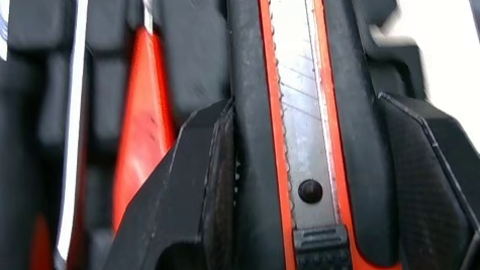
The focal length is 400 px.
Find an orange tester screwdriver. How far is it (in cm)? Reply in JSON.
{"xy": [149, 128], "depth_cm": 10.7}
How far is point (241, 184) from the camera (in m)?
0.08
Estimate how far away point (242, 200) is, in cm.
8.3
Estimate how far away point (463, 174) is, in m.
0.06
